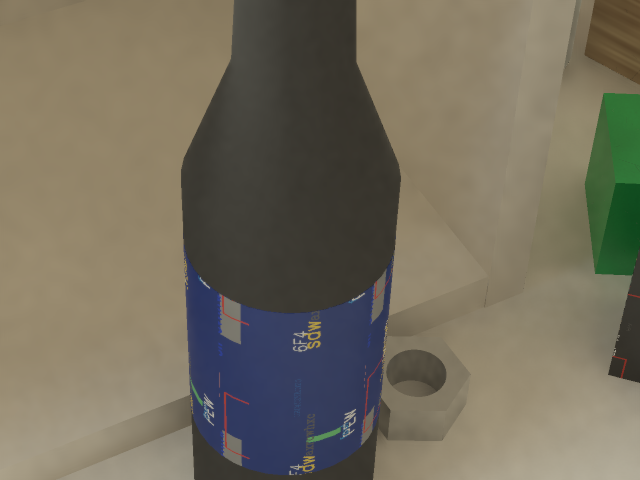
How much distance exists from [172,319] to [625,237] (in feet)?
0.550

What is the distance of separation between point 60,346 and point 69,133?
0.107 metres

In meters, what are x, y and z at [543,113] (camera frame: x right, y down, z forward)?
(0.073, -0.041, 0.535)

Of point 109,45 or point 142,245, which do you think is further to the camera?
point 109,45

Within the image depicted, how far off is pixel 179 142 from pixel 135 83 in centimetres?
3.9

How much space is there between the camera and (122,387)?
0.545 meters

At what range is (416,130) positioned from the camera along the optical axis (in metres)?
0.598

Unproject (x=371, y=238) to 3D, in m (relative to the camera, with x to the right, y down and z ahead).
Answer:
(0.014, 0.000, 0.433)

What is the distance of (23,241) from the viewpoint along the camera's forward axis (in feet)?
1.935

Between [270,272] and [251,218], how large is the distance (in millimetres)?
17

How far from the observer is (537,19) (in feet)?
1.643

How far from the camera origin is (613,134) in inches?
23.32

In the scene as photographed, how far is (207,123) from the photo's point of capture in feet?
1.398

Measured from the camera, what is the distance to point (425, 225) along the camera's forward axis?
60.1 cm

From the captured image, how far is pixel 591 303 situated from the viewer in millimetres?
600

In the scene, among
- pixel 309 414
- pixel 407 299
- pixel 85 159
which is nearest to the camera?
pixel 309 414

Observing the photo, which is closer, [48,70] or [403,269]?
[403,269]

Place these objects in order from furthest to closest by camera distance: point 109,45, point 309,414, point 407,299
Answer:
point 109,45 > point 407,299 > point 309,414

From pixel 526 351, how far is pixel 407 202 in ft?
0.238

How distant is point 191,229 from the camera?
1.443 feet

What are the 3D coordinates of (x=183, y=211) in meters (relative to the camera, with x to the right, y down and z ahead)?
(-0.037, -0.008, 0.445)

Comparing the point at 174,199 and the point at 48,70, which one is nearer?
the point at 174,199

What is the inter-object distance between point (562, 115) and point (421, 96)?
0.347ft
